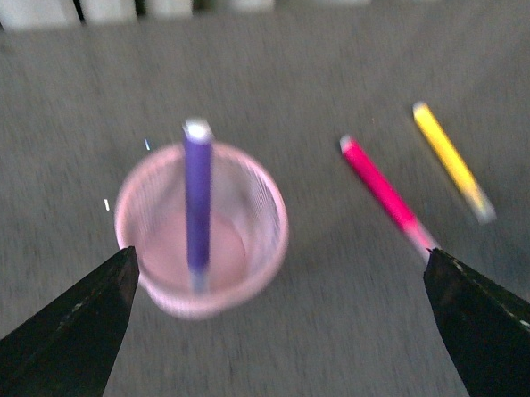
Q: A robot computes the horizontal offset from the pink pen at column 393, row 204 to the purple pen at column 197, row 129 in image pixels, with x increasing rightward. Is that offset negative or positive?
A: Negative
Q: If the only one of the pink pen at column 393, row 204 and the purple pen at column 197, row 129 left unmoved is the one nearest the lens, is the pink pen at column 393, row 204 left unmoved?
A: No
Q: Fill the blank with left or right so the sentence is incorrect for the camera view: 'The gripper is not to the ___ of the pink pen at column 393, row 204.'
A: Left
